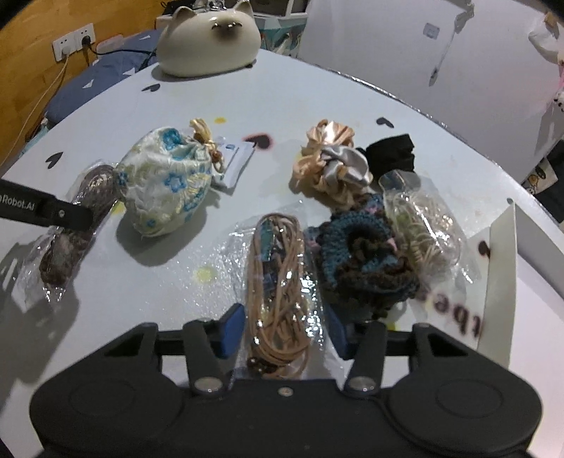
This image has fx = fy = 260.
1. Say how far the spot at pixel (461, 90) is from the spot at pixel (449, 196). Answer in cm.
84 centimetres.
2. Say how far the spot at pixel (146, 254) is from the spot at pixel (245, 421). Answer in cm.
18 centimetres.
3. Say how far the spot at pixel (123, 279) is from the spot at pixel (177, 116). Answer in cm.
22 centimetres.
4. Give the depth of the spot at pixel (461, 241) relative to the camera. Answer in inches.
9 inches.
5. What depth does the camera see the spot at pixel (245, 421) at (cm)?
4 centimetres.
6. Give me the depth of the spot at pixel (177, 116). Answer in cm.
28 centimetres.
